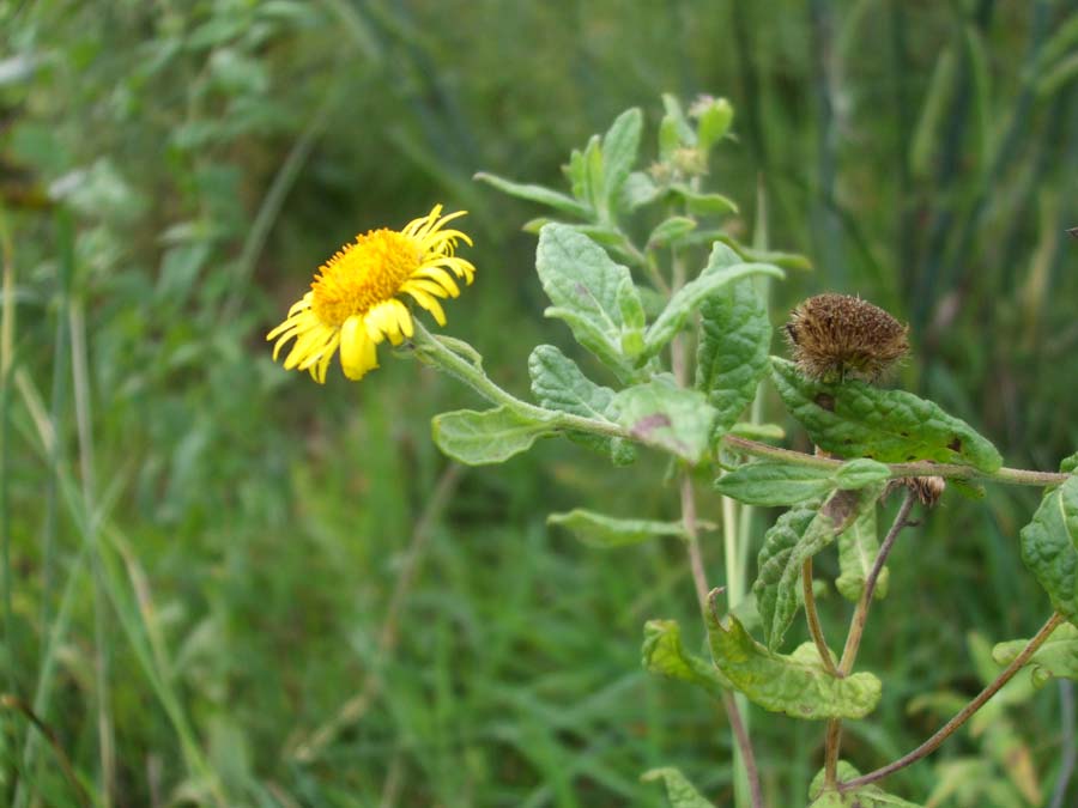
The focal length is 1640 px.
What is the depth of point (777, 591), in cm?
18.0
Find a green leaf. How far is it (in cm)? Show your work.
Location: (879, 421)
Edges: (779, 390), (1001, 460)
Size in pixels = √((1001 - 779)² + (460 - 390)²) = 233 px
Physical size ≈ 2.6 cm
Distance from the camera = focal length · physical size / size in pixels = 1640 · 2.6 / 233 = 18.3 cm
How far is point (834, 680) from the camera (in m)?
0.19
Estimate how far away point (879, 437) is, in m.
0.18
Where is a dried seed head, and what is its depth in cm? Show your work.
Location: (845, 338)
Edges: (786, 330), (908, 347)
Size in pixels = √((908 - 786)² + (347 - 330)²) = 123 px
Physical size ≈ 1.3 cm
Distance from the camera = focal length · physical size / size in pixels = 1640 · 1.3 / 123 = 17.3 cm
